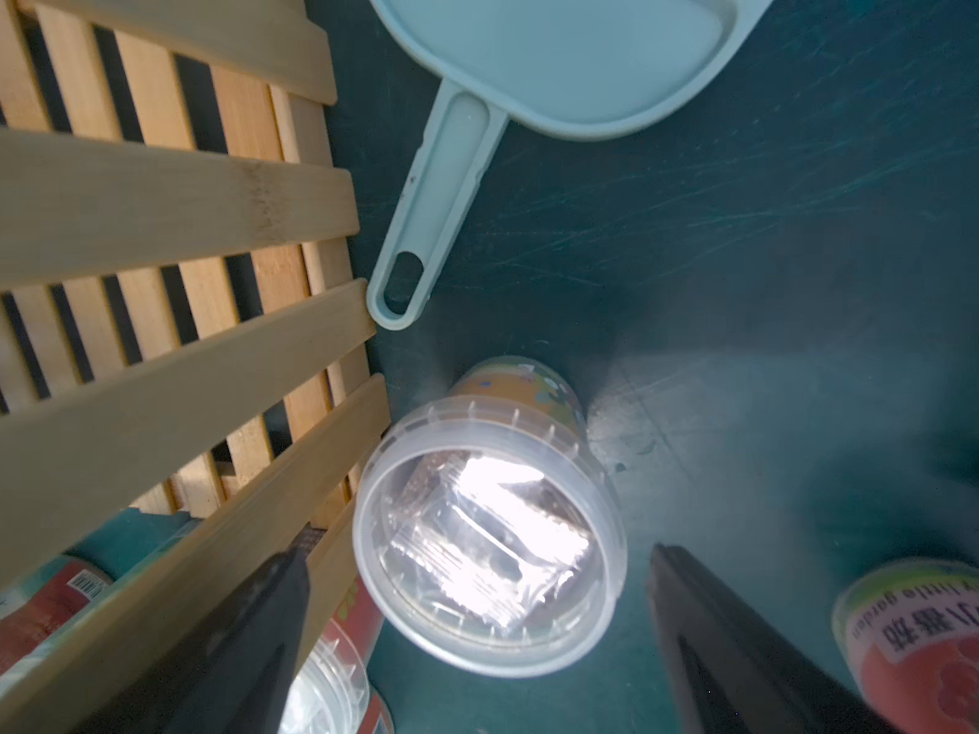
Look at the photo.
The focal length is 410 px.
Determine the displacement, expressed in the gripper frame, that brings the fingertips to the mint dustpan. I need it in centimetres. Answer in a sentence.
The move that takes the tool tip to the mint dustpan, in its own frame, is 3 centimeters to the right, 10 centimeters up and 8 centimeters forward.

